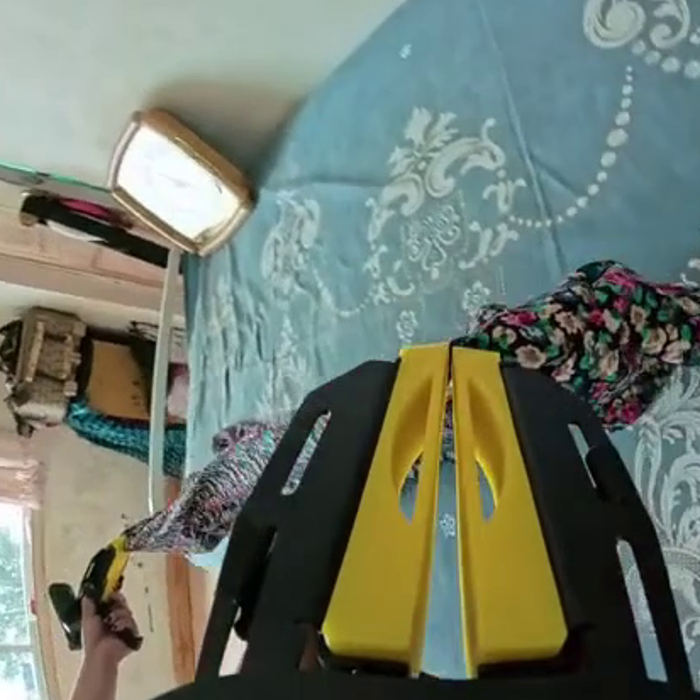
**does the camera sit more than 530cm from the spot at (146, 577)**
No.

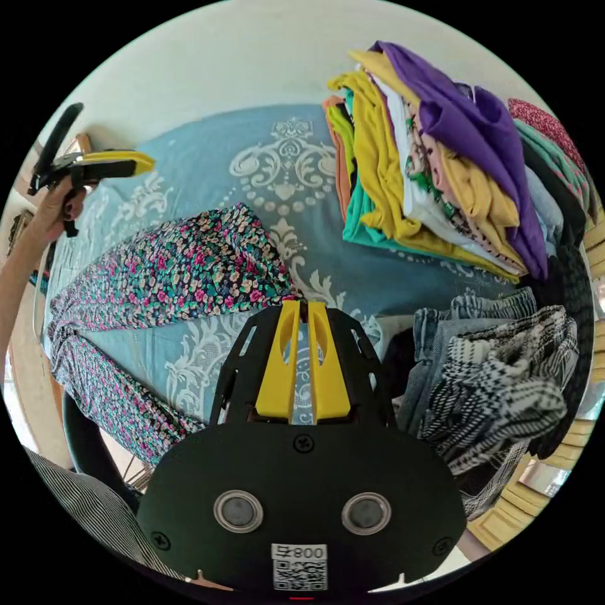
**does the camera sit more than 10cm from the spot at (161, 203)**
Yes.

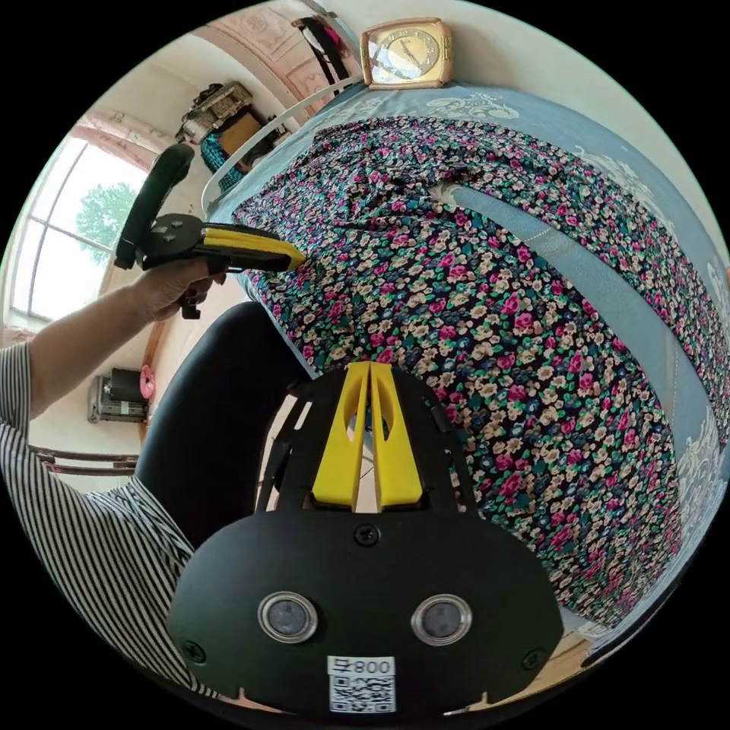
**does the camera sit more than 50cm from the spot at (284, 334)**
No.

